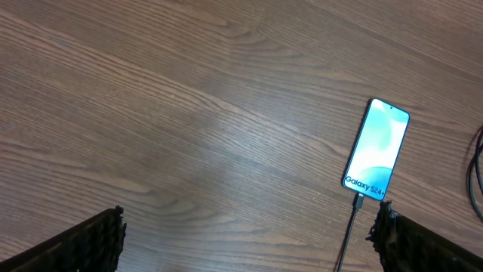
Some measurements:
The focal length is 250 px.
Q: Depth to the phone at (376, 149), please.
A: Around 0.399 m.
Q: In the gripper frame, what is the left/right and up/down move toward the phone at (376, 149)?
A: Right: 0.219 m, down: 0.123 m.
